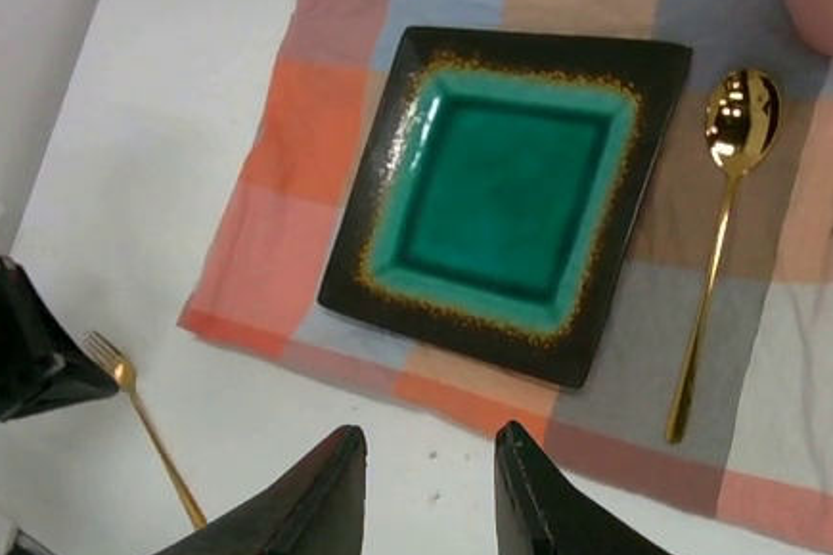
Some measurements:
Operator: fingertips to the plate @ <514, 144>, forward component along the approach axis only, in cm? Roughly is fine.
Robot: 32cm forward.
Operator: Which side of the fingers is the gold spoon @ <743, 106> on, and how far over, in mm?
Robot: 161mm right, approximately.
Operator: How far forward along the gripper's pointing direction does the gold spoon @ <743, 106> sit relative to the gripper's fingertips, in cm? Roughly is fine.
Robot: Still 27cm.
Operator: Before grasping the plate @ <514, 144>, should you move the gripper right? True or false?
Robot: true
